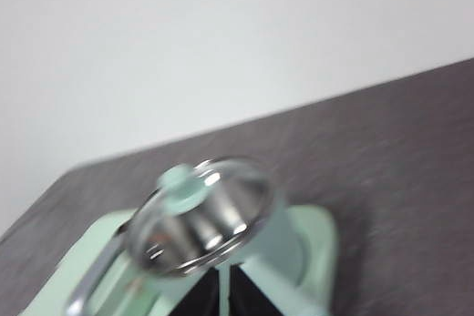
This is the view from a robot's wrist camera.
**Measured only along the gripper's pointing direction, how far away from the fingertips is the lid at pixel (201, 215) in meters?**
0.257 meters

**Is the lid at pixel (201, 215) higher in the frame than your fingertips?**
yes

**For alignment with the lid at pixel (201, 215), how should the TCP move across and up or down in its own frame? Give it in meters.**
left: 0.020 meters; down: 0.103 meters

